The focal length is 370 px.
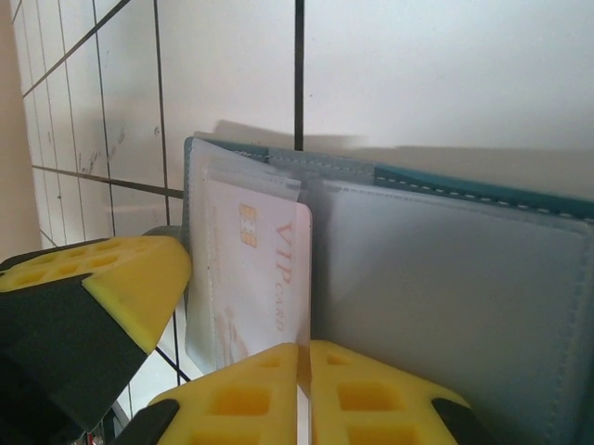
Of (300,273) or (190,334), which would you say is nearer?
(300,273)

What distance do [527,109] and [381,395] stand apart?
0.192ft

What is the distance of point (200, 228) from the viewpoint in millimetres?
136

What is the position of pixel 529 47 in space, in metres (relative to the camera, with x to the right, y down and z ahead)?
(0.040, -0.031, 0.062)

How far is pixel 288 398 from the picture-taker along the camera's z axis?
0.210 ft

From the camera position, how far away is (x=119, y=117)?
0.225 m

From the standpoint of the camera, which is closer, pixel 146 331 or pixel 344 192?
pixel 344 192

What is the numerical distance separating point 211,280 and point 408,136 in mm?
86

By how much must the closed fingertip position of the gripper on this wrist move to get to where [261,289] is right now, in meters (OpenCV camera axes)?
(-0.012, -0.017, 0.010)

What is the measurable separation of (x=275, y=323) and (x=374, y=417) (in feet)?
0.149

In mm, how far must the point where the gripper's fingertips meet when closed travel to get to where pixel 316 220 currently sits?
36

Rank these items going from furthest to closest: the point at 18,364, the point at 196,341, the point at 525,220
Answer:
the point at 196,341 → the point at 18,364 → the point at 525,220

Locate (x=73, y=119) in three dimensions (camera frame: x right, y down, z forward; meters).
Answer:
(-0.194, -0.094, 0.316)

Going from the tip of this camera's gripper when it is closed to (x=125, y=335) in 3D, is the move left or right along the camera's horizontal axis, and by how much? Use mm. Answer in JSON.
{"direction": "left", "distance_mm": 61}

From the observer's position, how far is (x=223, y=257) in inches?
4.73

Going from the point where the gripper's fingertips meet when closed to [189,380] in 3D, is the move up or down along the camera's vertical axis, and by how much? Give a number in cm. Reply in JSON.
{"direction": "down", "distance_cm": 4.8}

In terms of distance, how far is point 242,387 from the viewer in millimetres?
70

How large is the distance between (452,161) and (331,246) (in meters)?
0.034

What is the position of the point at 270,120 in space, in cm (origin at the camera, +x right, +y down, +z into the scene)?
(-0.8, -3.3, 11.6)

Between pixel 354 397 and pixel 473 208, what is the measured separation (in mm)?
43

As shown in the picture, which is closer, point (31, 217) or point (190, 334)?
point (190, 334)

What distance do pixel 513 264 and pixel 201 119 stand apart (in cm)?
12.5

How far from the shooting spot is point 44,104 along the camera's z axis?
413 mm

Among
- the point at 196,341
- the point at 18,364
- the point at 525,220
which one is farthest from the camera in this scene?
the point at 196,341

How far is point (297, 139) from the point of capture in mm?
108

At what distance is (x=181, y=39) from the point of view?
153 millimetres

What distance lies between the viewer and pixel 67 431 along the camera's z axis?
0.425ft
